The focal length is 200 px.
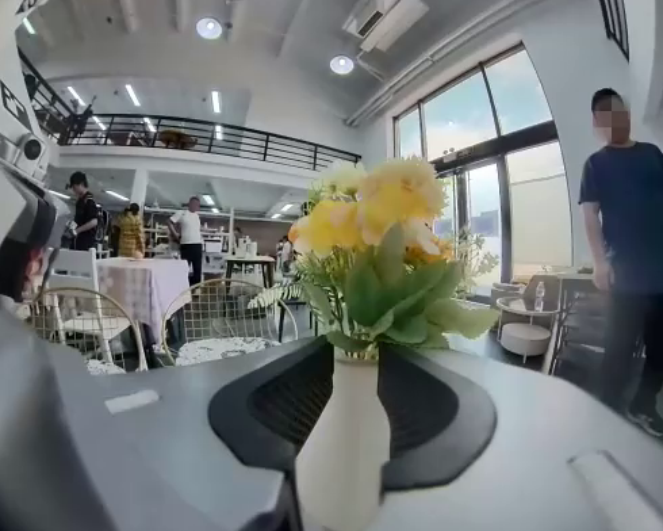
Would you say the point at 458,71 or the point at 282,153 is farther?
the point at 282,153

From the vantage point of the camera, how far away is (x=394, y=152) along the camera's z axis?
418.2 cm

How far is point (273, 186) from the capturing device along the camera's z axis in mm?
4503

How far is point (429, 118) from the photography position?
3.295 meters

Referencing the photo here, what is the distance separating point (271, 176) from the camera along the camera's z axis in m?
4.157

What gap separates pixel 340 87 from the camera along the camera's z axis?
4.458m

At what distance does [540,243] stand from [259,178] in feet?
16.769

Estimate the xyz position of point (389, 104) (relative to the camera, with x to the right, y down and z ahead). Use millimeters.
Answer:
(1265, -3755, 3797)

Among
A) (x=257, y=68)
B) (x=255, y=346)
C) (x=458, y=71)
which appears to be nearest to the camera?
(x=255, y=346)

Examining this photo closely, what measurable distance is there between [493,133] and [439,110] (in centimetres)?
142.4

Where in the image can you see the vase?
(344, 453)

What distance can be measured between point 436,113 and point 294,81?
3.708m

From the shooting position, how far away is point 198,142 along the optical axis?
12.050 feet

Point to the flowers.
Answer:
[368, 237]

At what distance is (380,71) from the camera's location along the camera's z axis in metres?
3.397

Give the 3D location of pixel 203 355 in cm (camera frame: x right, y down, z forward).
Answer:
(-50.1, 35.7, 73.1)

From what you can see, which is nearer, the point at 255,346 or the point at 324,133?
the point at 255,346

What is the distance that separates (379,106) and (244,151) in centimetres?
332.1

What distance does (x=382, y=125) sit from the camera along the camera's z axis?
13.681ft
